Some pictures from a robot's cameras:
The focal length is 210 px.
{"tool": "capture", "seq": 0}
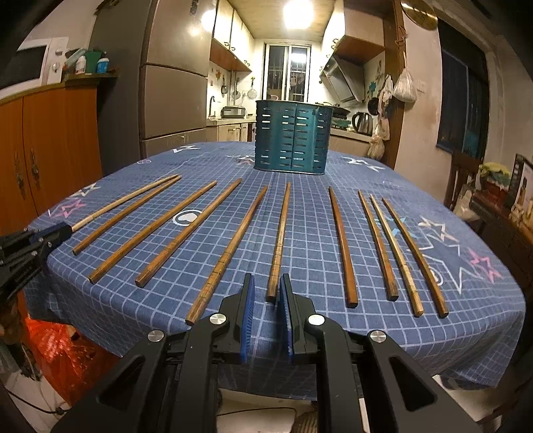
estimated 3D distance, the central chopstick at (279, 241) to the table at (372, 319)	10.0 centimetres
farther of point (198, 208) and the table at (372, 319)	point (198, 208)
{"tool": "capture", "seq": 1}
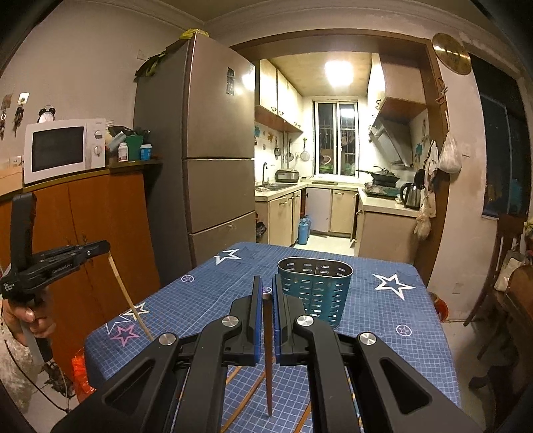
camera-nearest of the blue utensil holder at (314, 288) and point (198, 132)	the blue utensil holder at (314, 288)
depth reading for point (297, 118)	281.2 centimetres
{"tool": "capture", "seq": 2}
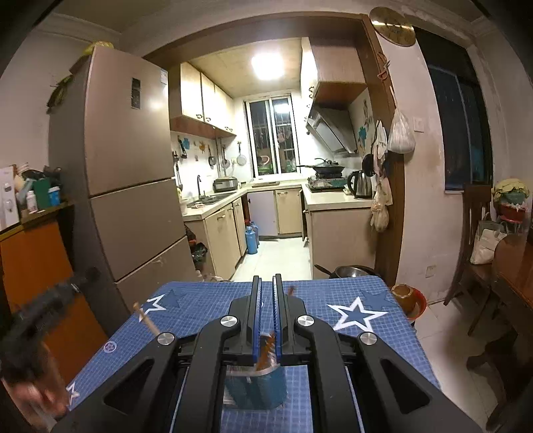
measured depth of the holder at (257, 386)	21.2 centimetres
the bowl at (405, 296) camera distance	94.4 centimetres
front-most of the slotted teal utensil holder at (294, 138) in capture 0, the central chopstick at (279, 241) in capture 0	the central chopstick
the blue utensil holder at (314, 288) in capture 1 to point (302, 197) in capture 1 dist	270.5 centimetres
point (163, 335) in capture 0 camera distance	6.0 centimetres
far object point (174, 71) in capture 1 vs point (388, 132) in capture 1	point (388, 132) in capture 1
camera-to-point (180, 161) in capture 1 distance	85.5 centimetres
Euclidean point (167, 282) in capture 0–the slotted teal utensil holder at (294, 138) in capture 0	33.1 centimetres
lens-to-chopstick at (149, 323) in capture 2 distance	47.6 centimetres
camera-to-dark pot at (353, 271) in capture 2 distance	140.8 centimetres
